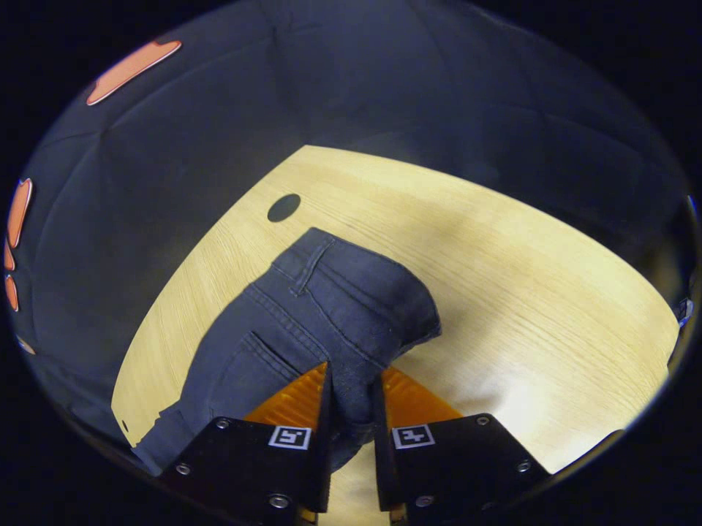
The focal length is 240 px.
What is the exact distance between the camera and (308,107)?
33.2cm

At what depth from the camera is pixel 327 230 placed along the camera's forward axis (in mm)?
260

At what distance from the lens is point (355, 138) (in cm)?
41.6

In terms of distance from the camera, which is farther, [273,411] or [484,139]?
[484,139]

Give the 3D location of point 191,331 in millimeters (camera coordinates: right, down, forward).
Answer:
(-218, 105, 255)

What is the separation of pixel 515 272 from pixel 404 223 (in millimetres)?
120

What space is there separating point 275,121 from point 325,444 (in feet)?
1.472

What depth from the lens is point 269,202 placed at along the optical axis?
33.4 centimetres

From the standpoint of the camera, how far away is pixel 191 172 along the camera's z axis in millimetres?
277

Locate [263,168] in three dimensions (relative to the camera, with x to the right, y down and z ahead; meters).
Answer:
(-0.155, -0.193, 0.370)

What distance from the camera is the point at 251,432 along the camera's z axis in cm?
6.0

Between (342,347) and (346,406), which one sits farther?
(342,347)

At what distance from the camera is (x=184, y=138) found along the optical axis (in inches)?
9.10

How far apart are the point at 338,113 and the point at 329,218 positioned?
0.892ft

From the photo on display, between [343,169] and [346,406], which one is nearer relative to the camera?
[346,406]

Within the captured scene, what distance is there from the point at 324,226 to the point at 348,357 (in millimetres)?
178

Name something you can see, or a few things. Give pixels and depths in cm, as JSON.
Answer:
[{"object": "wooden table", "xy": [522, 292], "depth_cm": 15.2}]

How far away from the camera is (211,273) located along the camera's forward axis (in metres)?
0.298
